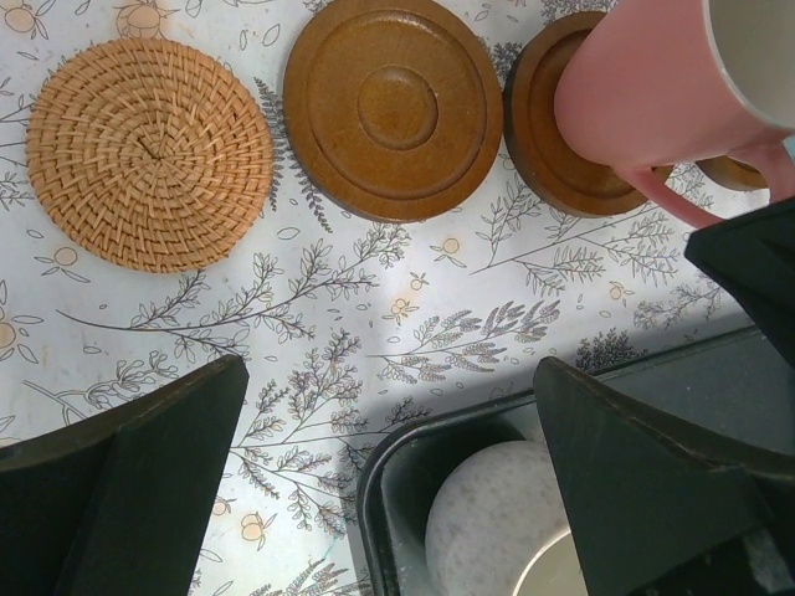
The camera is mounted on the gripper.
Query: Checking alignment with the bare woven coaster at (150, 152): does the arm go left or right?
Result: Left
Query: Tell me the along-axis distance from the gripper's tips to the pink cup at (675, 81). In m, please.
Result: 0.090 meters
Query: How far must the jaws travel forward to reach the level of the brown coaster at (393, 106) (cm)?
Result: 14.3 centimeters
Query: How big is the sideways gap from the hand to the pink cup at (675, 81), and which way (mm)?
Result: 103 millimeters to the right
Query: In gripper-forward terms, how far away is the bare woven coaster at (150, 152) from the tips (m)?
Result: 0.101 meters
